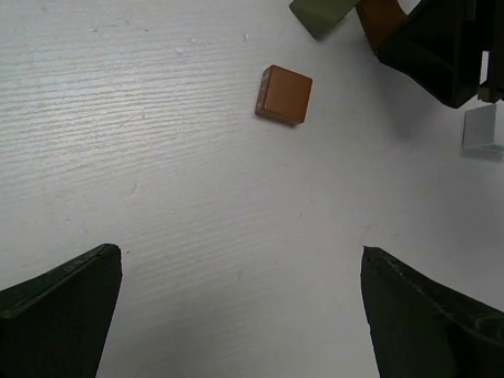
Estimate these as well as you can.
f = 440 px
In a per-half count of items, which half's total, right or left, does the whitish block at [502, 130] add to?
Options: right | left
right
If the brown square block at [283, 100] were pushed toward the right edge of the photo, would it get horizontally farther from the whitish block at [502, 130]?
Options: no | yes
no
